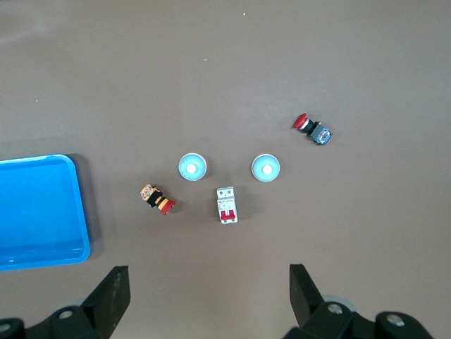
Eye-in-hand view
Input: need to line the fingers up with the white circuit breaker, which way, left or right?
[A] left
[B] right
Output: [B] right
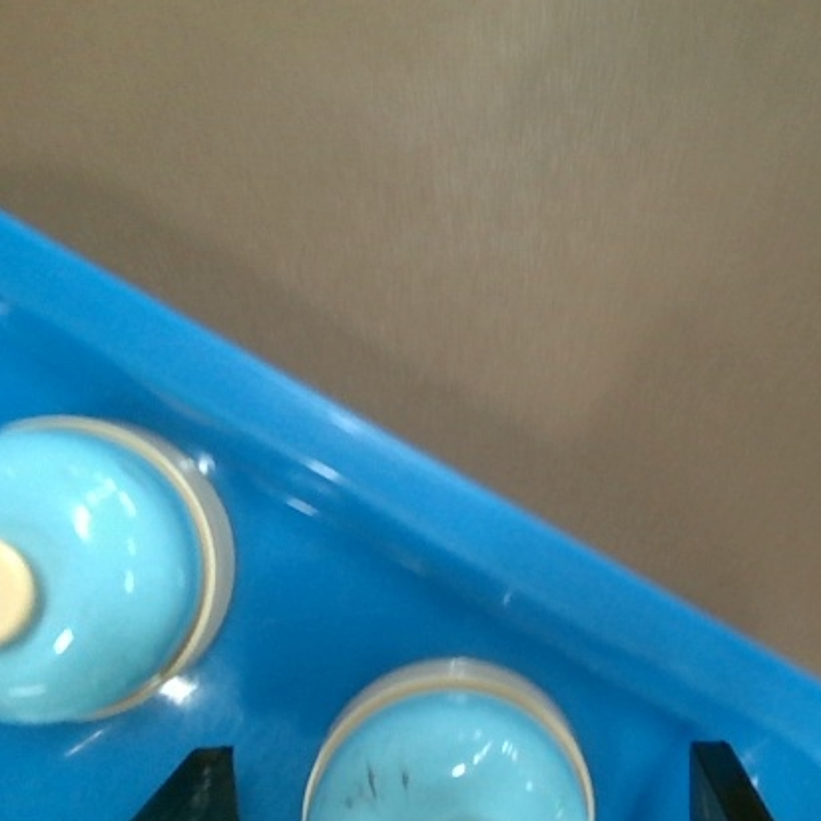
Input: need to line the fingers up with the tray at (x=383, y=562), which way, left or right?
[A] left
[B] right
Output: [A] left
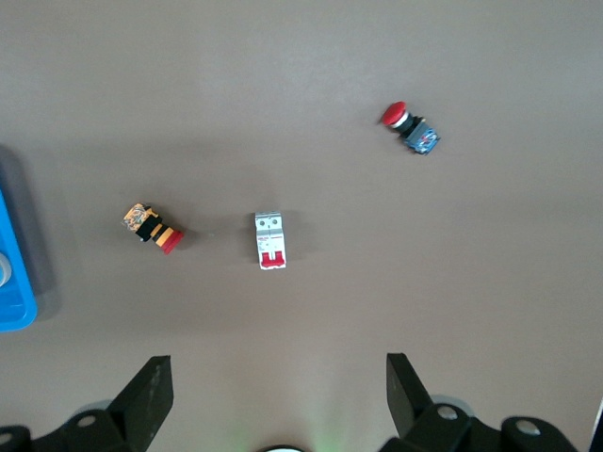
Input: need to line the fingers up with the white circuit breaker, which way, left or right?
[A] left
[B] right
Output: [A] left
